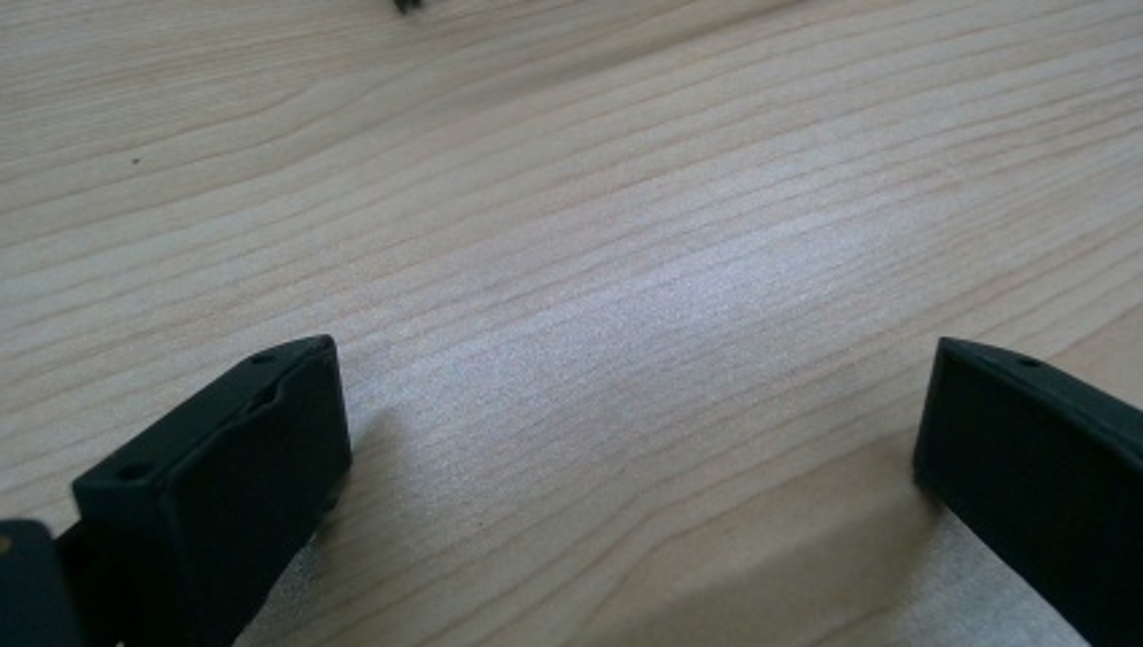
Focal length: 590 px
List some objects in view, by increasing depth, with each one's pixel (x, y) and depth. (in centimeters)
1. small black object: [184, 532]; 6.2 cm
2. small black object: [1041, 465]; 7.3 cm

